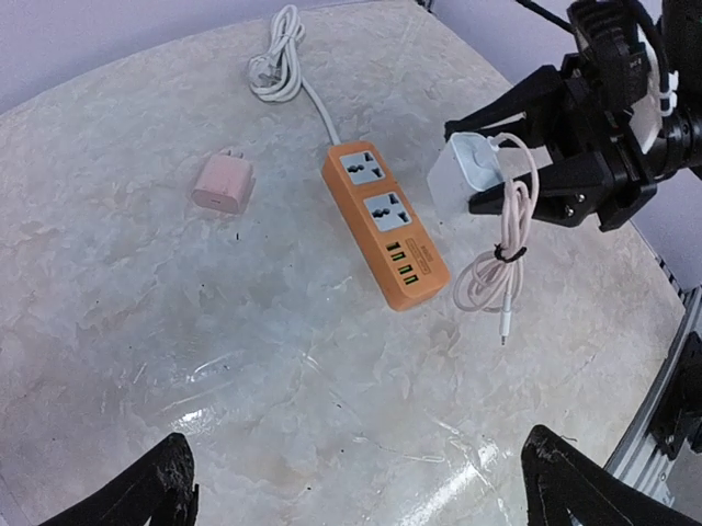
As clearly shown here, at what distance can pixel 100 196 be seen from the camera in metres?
0.30

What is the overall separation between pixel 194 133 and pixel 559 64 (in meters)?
0.56

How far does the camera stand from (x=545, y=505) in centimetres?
7.8

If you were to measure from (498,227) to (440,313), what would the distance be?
0.13m

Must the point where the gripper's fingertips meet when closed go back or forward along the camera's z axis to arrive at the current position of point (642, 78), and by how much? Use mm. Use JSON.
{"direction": "forward", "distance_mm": 22}

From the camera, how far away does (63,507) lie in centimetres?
19.2

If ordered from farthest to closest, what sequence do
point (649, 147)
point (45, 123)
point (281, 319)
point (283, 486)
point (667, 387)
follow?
point (667, 387), point (45, 123), point (281, 319), point (283, 486), point (649, 147)

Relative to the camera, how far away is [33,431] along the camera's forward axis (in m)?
0.21

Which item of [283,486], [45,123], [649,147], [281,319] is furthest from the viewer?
[45,123]

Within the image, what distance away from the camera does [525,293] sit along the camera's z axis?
36.6cm

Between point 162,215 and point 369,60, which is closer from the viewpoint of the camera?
point 162,215

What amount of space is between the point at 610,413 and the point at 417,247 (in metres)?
0.28

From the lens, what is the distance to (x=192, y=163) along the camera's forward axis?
13.42 inches

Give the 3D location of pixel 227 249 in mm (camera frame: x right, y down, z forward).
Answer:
(-104, -12, 314)

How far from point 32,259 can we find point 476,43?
0.75 metres

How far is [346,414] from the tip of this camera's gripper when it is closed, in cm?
19.6

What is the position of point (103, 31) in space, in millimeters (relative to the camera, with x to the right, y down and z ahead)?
(-306, -286, 348)

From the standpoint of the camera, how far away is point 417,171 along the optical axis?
1.308 feet

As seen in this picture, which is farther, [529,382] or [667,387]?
[667,387]

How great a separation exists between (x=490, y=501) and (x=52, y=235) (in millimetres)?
449

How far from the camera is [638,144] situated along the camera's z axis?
162 millimetres

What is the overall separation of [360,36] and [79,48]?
0.38m

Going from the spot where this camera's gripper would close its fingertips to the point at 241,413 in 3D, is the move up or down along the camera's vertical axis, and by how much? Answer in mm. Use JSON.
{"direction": "down", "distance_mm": 59}

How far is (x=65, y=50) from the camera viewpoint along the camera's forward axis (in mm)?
330

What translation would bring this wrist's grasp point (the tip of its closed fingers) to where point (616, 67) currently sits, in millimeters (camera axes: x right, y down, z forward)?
(103, -128, 20)

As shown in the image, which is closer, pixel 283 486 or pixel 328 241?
pixel 283 486

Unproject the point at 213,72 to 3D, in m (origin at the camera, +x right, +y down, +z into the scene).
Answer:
(-0.163, -0.225, 0.399)
